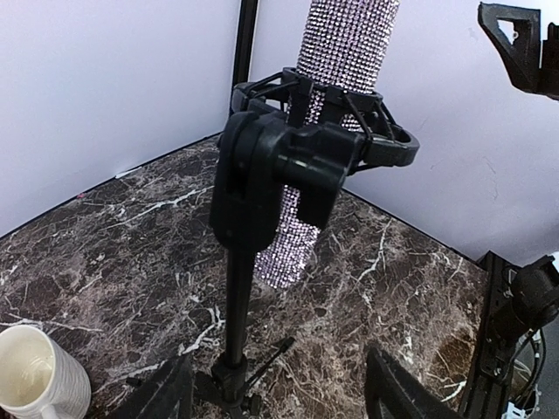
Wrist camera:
Pulled directly away from the camera, would the mug at (58,380) lead the way ahead of the purple microphone at (346,37)?
Answer:
Yes
In a horizontally flipped copy of this photo, which side of the mug at (58,380) would the purple microphone at (346,37) be on: left or right?
Answer:
Left
In a y-up frame laid over the photo, is the y component of the offset vector from the purple microphone at (346,37) toward the mug at (58,380) negative or positive?
Answer:
Negative
If the mug at (58,380) stays put and the purple microphone at (346,37) is nudged sideways toward it, is the purple microphone at (346,37) nudged right or left?
Answer:
Left
